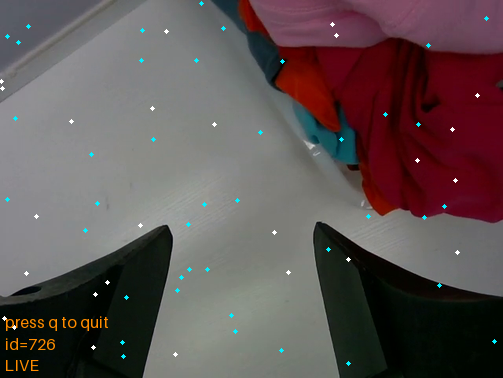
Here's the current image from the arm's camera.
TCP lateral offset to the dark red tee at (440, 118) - right by 12.4 centimeters
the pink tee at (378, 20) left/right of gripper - right
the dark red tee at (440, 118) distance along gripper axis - 7.8 centimeters
